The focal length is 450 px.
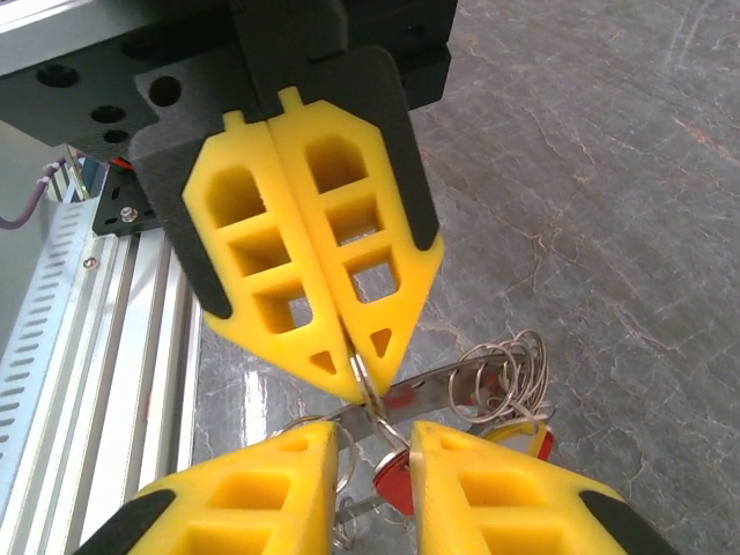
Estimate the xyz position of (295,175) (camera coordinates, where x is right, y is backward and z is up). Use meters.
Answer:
(-0.015, -0.087, 0.019)

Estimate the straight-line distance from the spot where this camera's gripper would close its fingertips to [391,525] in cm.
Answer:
16.0

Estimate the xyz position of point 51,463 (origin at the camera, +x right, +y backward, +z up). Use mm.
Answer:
(-196, -272, -115)

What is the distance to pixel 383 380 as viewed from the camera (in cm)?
9.9

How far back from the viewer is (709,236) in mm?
293

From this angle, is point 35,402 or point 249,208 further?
point 35,402

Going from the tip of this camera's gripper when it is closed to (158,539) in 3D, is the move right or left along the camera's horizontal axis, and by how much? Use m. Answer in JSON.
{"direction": "left", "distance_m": 0.027}

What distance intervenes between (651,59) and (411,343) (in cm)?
35.5

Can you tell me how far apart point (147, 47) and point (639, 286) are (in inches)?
11.41

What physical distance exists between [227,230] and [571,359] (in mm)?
232

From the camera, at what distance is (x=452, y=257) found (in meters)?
0.32

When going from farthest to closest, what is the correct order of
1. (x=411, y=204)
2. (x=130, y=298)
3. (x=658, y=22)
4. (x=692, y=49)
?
(x=658, y=22), (x=692, y=49), (x=130, y=298), (x=411, y=204)

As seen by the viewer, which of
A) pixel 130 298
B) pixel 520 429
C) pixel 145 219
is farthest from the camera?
pixel 145 219

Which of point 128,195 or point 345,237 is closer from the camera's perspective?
point 345,237

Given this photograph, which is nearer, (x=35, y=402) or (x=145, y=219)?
(x=35, y=402)

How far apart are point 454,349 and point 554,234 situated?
0.369 ft

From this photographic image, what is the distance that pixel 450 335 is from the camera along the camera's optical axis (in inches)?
11.05

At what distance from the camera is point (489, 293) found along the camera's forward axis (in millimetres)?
294

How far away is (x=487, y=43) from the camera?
1.519 ft

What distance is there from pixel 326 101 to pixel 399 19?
0.04 metres

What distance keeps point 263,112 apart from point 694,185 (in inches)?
13.53

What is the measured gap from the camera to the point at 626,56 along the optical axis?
1.366 feet

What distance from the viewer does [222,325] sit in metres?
0.09

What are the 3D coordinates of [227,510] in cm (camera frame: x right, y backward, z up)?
(-2.0, -6.0, -3.2)

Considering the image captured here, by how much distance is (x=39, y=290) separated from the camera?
35.6 centimetres

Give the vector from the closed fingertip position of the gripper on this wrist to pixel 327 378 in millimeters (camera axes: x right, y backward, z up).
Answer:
(-10, -3, 13)

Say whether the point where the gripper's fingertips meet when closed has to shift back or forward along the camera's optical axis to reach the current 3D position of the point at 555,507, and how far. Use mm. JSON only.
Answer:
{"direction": "back", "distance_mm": 33}
